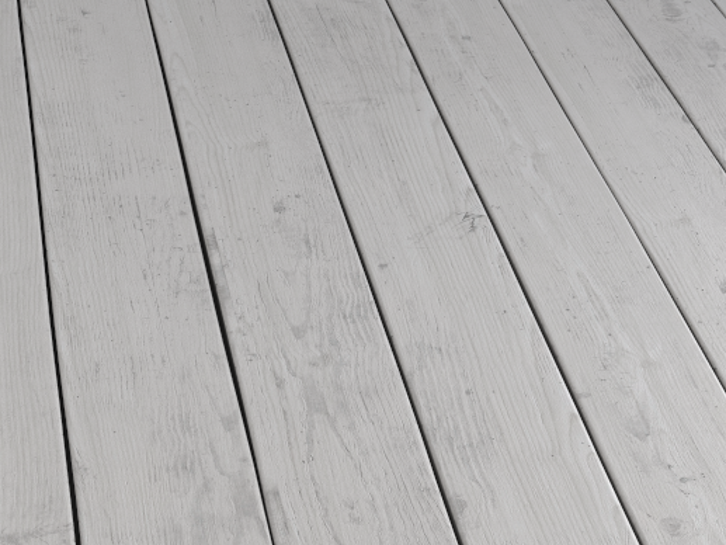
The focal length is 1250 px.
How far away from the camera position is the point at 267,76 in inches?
65.5

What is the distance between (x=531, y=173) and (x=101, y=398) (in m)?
0.62

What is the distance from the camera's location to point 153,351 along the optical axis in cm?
132

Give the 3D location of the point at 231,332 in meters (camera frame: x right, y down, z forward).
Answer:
(-0.14, 0.06, 1.35)

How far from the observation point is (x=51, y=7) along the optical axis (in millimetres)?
1726

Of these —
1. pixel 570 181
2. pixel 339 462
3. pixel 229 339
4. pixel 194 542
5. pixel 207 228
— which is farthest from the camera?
pixel 570 181

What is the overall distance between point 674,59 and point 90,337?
954mm

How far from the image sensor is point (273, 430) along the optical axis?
1261 millimetres

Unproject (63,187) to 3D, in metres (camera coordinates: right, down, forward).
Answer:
(-0.35, -0.10, 1.48)

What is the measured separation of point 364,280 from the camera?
4.66ft

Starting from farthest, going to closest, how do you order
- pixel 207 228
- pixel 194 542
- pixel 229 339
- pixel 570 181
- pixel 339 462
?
pixel 570 181
pixel 207 228
pixel 229 339
pixel 339 462
pixel 194 542

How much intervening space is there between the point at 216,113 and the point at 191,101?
40 millimetres

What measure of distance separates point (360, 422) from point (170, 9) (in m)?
0.76

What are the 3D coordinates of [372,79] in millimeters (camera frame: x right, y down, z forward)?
(13, -263, 1686)

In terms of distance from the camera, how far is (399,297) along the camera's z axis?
1406mm

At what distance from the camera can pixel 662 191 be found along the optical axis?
5.19ft

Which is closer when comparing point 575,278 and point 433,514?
point 433,514

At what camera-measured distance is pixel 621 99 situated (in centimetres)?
171

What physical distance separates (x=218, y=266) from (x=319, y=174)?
201mm

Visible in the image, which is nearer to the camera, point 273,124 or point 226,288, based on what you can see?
point 226,288

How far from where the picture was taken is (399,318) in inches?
54.5

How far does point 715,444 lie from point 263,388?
1.56ft

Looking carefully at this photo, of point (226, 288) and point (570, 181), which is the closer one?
point (226, 288)
